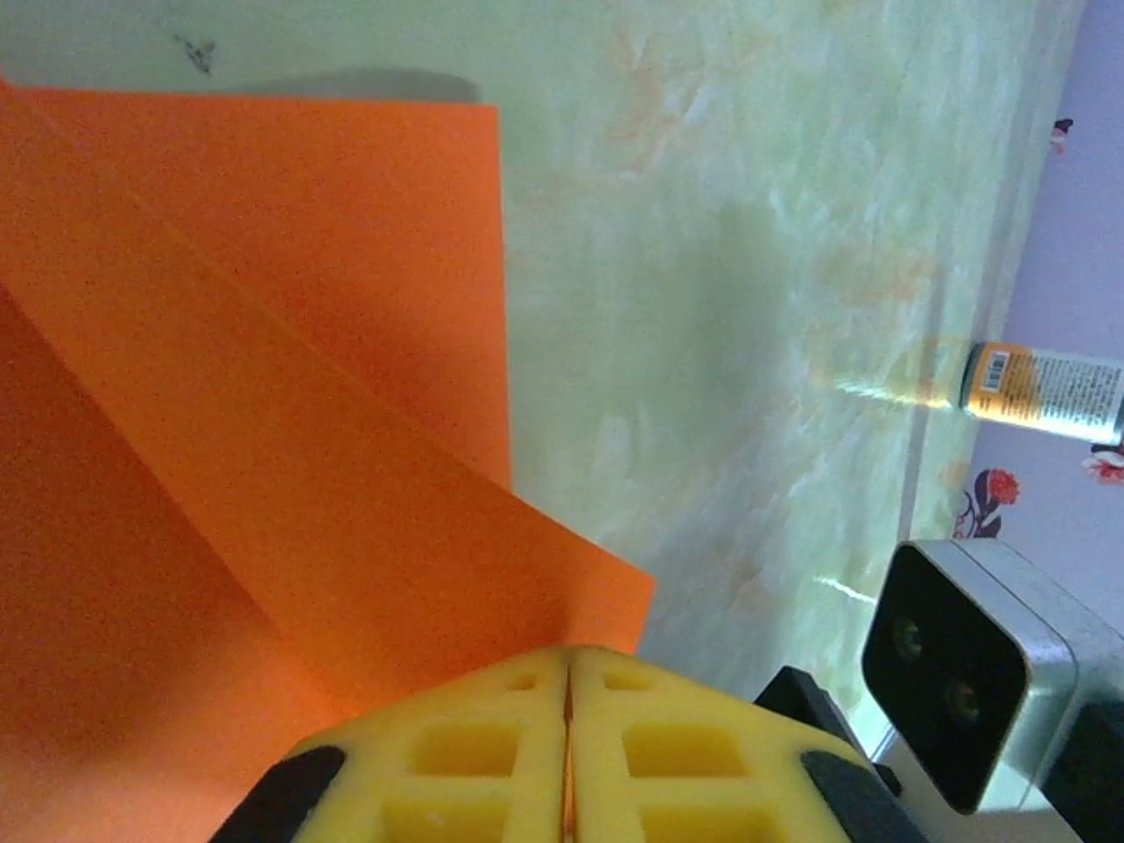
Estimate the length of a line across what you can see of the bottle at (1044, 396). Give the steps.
Physical size ≈ 5.0 cm
Endpoints: (1039, 429), (1052, 351)
Size in pixels = sqrt((1052 - 1039)^2 + (429 - 351)^2) = 79 px
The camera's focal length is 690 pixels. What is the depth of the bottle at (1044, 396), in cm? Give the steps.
Depth = focal length * physical size / size in pixels = 690 * 5.0 / 79 = 43.7 cm
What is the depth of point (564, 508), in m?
0.148
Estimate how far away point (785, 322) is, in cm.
21.4
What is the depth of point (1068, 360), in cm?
42.6
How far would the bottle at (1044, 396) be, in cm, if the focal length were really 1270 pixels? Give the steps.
Depth = focal length * physical size / size in pixels = 1270 * 5.0 / 79 = 80.4 cm
